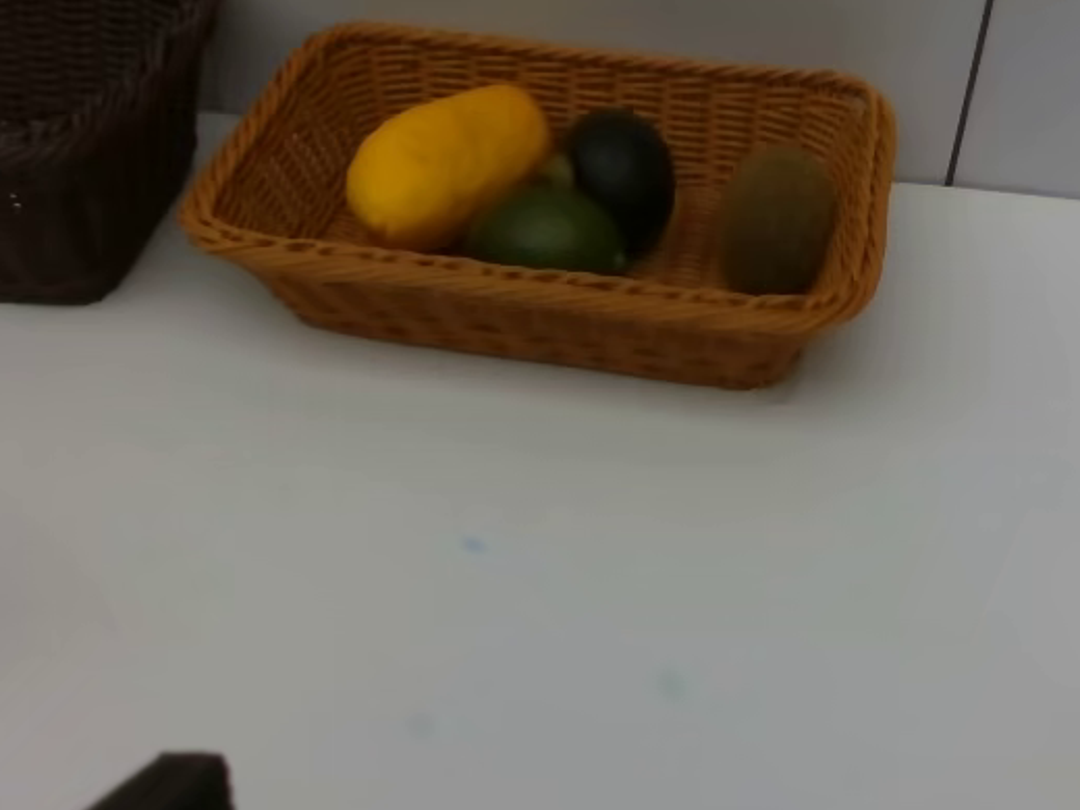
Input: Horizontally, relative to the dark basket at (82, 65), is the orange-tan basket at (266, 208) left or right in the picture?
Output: right
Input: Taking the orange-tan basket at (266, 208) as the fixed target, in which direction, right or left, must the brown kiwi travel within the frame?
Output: left
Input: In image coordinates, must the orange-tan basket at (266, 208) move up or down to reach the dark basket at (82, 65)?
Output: up
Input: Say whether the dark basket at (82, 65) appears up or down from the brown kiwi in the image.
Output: up
